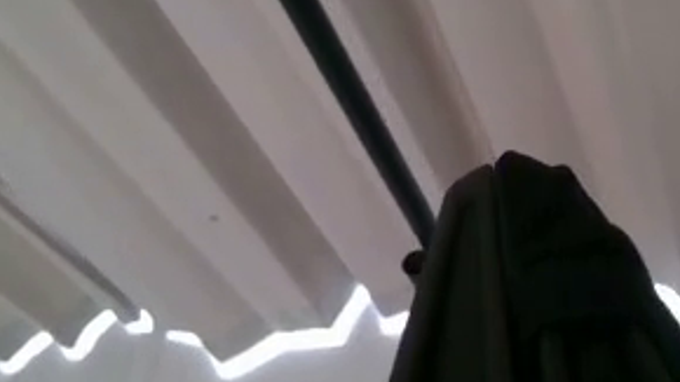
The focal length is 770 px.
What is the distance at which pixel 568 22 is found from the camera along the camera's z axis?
85.9 cm

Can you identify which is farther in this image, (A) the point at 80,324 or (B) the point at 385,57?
(A) the point at 80,324

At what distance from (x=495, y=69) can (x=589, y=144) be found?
0.552 feet

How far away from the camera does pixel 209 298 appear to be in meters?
1.376

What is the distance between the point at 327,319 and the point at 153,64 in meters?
0.576

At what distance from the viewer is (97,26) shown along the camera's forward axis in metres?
1.038

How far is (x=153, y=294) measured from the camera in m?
1.392

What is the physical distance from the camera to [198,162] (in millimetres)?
1185

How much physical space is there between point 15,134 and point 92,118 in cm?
14.6

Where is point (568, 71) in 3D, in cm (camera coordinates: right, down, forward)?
(28.0, -14.5, 90.8)

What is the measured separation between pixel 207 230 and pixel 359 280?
0.264 m

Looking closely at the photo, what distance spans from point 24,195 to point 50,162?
0.089 m

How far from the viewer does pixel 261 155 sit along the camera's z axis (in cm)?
115.9

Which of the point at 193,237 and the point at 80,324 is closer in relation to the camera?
the point at 193,237

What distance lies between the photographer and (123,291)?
140.7cm

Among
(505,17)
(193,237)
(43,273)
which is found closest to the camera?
(505,17)

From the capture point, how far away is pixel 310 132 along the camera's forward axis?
1090mm

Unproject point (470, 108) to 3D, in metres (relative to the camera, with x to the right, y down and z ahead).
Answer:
(0.178, -0.110, 1.022)

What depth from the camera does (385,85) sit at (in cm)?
101.3

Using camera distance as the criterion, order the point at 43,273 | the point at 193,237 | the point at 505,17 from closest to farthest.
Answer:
1. the point at 505,17
2. the point at 193,237
3. the point at 43,273

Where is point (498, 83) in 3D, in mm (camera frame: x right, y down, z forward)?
(203, -136, 957)

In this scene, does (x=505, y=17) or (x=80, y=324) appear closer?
(x=505, y=17)

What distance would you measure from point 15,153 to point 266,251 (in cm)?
40.4
